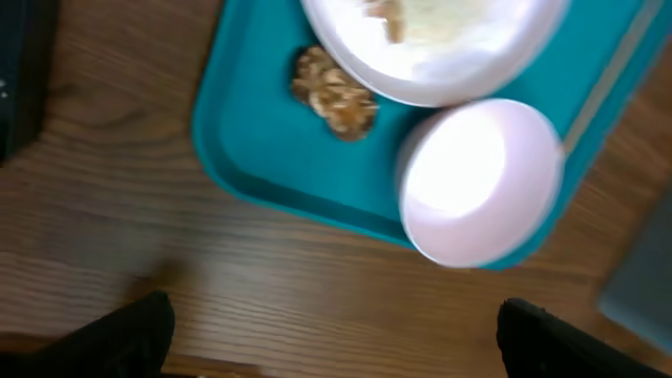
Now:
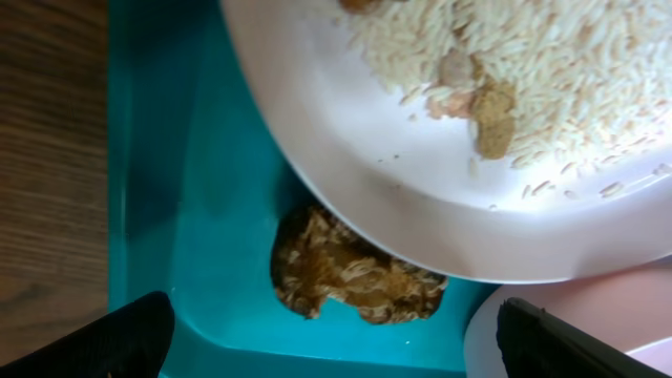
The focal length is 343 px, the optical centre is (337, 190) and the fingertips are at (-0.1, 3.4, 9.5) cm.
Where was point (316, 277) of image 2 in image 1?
[309, 80]
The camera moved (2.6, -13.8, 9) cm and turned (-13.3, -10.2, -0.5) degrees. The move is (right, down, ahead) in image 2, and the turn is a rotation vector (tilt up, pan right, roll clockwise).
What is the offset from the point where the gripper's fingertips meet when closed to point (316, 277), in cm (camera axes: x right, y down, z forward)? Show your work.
Same point in image 1: (309, 80)
Lens distortion: small
Without the rotation = (309, 80) rotated by (13.3, 10.2, 0.5) degrees = (372, -17)
Parallax in y = -17 - 277 = -294 px
Pixels from centre = -17 - 190 = -207 px
Depth = (focal length * move down - pixels from centre * move ahead) / parallax = (343 * (-13.8) - (-207) * 9) / (-294) = (-4733.4 - (-1863)) / (-294) = -2870.4 / (-294) = 9.8 cm
Right of the camera = (x - centre x) * depth / focal length = (316 - 337) * 9.8 / 343 = -0.6 cm
Down from the camera = (y - centre y) * depth / focal length = (277 - 190) * 9.8 / 343 = 2.5 cm
From the fingertips = (right, down, depth) - fingertips = (-0.6, 2.5, 9.8) - (-0.1, 3.4, 9.5) = (-0.5, -0.9, 0.3) cm
Between the fingers? maybe
